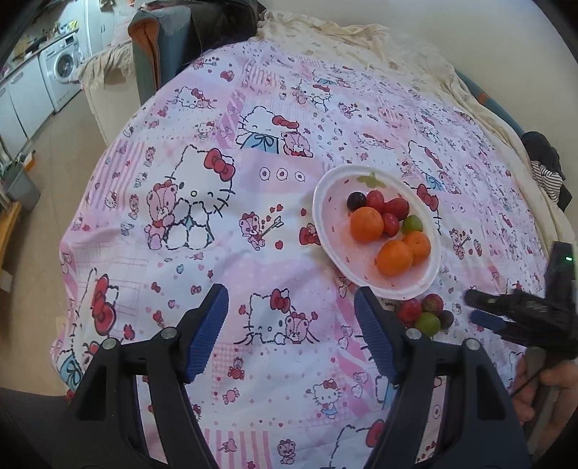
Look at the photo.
**The green fruit at column 427, row 324 — depth?**
It's roughly 20.1 centimetres from the lens.

**Find the depth of the white plate at column 325, row 220.**
It's roughly 26.5 centimetres from the lens.

**From the spot at pixel column 473, row 261, how far is the green fruit at column 427, row 324?**
Around 18.0 centimetres.

**Find which of the spot at pixel column 337, row 361 and the spot at pixel column 412, row 179 lies farther from the camera.**
I'd go with the spot at pixel column 412, row 179.

**Order the spot at pixel column 473, row 261 and the spot at pixel column 332, row 266 by distance to the camera: which is closest?**
Looks like the spot at pixel column 332, row 266.

**Verify: the spot at pixel column 144, row 387 has smaller depth from the camera than the spot at pixel column 348, row 115. Reply YES or NO.**
YES

**Checking: how far is the spot at pixel column 285, row 327 from my camera right now?**
Roughly 18.9 centimetres from the viewpoint.

